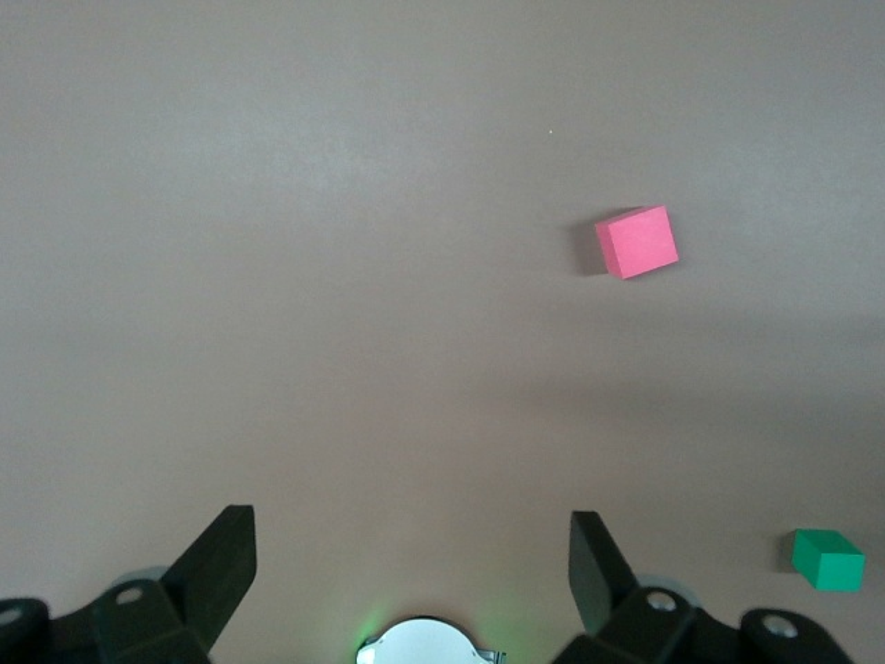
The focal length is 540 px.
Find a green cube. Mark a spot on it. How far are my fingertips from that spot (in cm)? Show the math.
Where the fingertips would meet: at (413, 540), depth ≈ 16.4 cm
Green cube: at (827, 559), depth ≈ 61.8 cm
Forward = object depth - fingertip depth = 61.8 - 16.4 = 45.4 cm
Right of the fingertips ≈ 45.3 cm
Down from the fingertips ≈ 19.6 cm
Total distance = √(forward² + right² + down²) = √(45.4² + 45.3² + 19.6²) = 67.1 cm
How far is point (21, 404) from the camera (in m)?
0.686
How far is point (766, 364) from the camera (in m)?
0.626
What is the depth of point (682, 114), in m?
0.574
